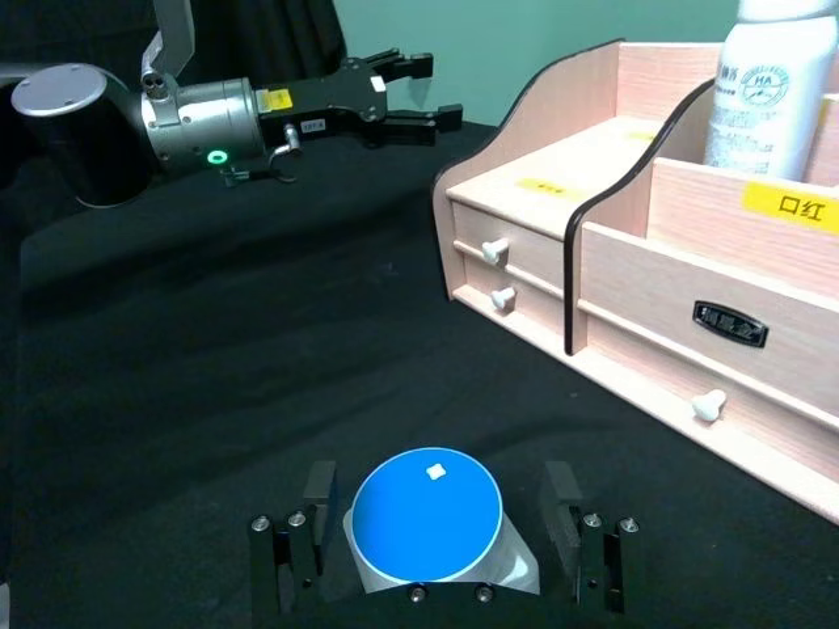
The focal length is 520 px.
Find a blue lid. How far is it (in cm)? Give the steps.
Pixel: (426, 511)
Edges: (353, 514), (502, 514)
Apparent span = 502 - 353 = 149 px
Physical span ≈ 5.2 cm
Depth = focal length · physical span / apparent span = 520 · 5.2 / 149 = 18.1 cm
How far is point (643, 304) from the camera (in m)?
0.25
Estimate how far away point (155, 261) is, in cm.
53.0
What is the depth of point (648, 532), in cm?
21.7
